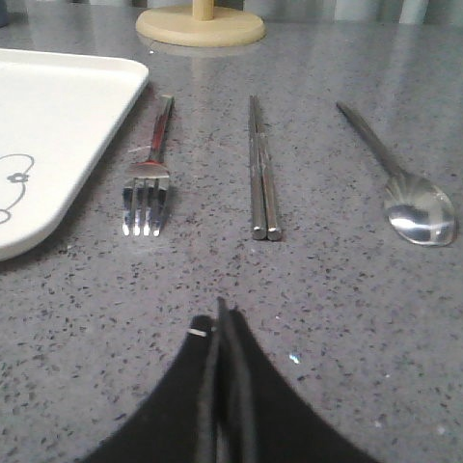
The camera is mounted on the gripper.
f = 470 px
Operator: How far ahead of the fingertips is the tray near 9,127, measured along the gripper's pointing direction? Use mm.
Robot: I'd say 220 millimeters.
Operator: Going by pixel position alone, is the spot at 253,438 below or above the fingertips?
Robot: The spot at 253,438 appears below the fingertips in the image.
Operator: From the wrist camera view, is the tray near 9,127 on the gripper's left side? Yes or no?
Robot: Yes
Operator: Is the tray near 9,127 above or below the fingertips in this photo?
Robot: In the photo, the tray near 9,127 is above the fingertips.
